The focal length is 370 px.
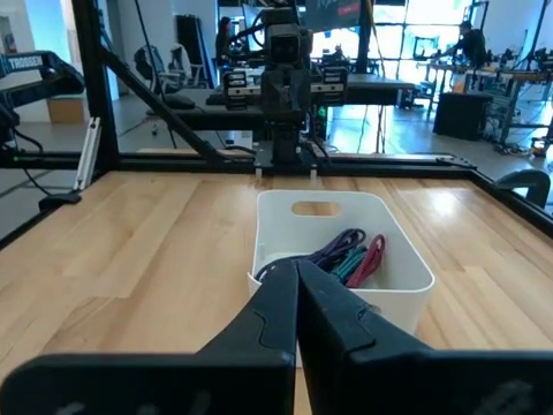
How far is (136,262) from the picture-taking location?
1.430ft

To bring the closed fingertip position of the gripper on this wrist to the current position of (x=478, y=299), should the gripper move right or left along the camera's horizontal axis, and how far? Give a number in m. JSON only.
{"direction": "right", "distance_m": 0.205}

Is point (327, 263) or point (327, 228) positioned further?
point (327, 228)

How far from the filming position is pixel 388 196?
25.90 inches

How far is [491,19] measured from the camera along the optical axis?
4218mm

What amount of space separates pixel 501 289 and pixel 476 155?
4302 millimetres

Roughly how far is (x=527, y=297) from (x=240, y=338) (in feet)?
1.45

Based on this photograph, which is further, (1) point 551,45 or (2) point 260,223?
(1) point 551,45

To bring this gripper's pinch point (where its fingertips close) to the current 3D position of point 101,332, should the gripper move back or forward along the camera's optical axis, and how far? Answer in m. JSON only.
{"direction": "forward", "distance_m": 0.219}

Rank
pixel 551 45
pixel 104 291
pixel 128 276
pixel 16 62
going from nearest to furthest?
pixel 104 291 → pixel 128 276 → pixel 16 62 → pixel 551 45

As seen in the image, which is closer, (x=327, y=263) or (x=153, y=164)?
(x=327, y=263)

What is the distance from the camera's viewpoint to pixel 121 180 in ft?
2.27

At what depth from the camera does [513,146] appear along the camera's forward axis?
4.43 metres

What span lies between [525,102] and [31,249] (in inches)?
221.84

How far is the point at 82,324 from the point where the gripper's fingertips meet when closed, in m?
0.31

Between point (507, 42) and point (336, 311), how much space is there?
520.2 centimetres

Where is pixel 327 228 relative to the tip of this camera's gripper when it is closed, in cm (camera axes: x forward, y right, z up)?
(34.0, 5.4, -0.6)

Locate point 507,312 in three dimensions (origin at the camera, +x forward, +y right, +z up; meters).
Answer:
(0.378, 0.231, -0.106)

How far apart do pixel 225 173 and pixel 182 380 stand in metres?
0.72

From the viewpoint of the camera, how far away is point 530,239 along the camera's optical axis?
525mm

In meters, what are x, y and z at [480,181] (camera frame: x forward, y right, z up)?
(0.711, 0.383, 0.049)

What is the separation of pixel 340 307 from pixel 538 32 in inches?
199.59

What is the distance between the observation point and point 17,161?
74.5 cm

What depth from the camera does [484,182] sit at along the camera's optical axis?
0.70 m

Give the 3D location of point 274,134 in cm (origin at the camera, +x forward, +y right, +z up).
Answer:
(73.4, -0.5, 14.3)

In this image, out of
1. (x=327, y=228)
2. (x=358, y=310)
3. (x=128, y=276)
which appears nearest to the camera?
(x=358, y=310)

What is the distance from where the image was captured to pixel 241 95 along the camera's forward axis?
22.38 inches
